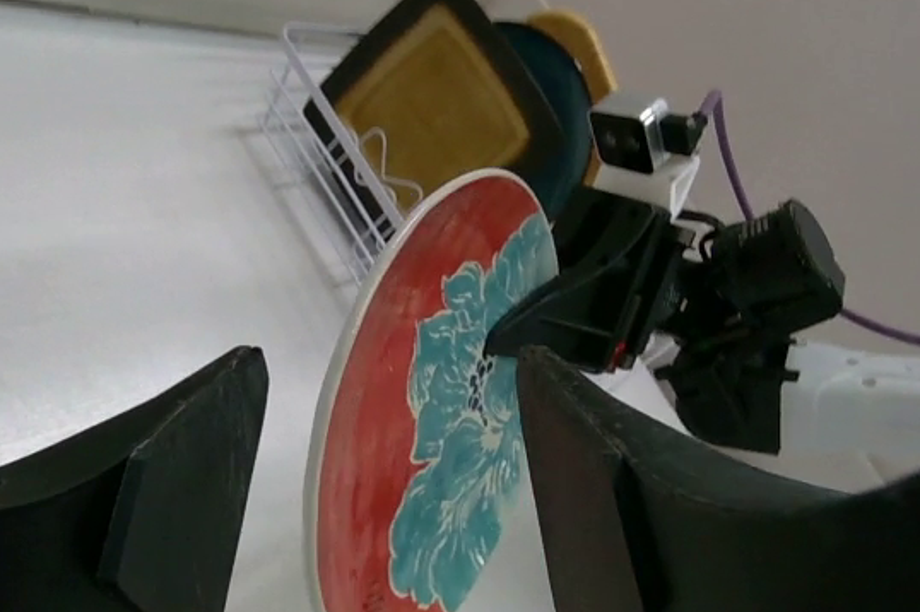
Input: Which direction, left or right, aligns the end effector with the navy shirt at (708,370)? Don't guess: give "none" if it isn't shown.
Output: none
Input: What's the straight-line gap from fingertip to the plate at (438,411)? [centimeters]
Don't guess: give "none" if it isn't shown.
Output: 15.8 cm
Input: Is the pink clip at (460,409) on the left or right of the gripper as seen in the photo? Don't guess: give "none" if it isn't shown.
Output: none
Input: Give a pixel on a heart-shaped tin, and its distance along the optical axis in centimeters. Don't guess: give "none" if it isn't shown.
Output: none
